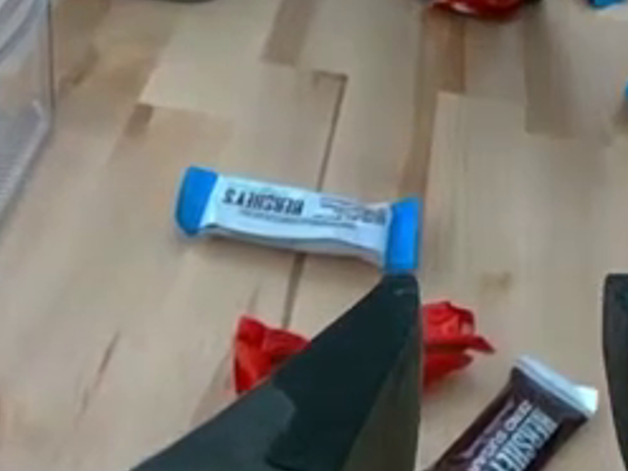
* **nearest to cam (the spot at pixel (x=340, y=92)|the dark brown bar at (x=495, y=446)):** the dark brown bar at (x=495, y=446)
